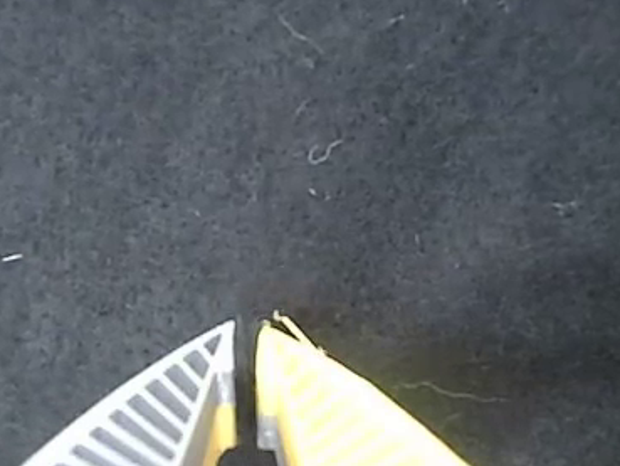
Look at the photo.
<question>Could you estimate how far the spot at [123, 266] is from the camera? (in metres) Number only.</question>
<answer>0.13</answer>
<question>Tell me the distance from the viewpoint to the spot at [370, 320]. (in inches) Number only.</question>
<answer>5</answer>
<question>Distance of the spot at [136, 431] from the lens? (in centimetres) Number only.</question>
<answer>10</answer>
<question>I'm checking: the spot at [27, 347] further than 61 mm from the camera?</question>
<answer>yep</answer>
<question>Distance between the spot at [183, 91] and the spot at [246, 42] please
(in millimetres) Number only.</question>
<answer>13</answer>
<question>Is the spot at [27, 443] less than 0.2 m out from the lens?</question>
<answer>yep</answer>
